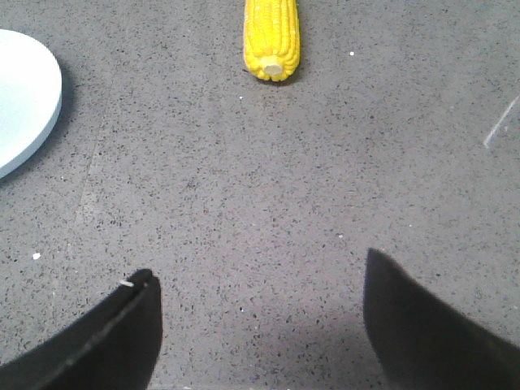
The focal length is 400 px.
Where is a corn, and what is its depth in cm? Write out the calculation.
Location: (271, 28)
Opposite edges: (244, 40), (299, 40)
Size in the image = 299 - 244 = 55 px
True size: about 4.9 cm
Distance from the camera = focal length * true size / size in the image = 400 * 4.9 / 55 = 35.6 cm
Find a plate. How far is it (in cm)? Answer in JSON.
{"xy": [29, 68], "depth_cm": 37.3}
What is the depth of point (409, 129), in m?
0.348
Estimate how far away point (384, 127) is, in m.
0.348
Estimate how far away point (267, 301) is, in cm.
27.2
